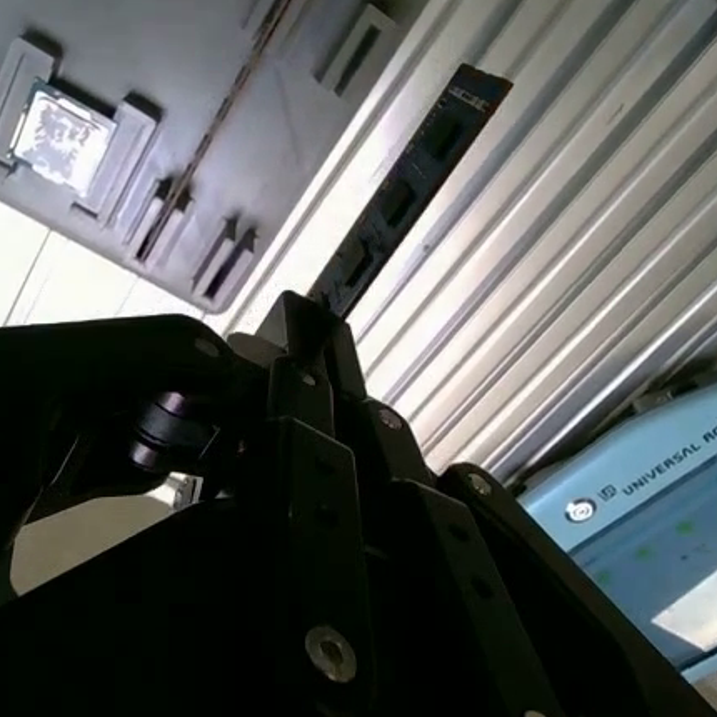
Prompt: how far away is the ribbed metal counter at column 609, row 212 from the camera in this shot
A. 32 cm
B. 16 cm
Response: A

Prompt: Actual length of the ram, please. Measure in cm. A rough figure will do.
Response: 6 cm

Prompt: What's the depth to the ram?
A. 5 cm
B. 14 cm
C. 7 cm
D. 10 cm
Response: B

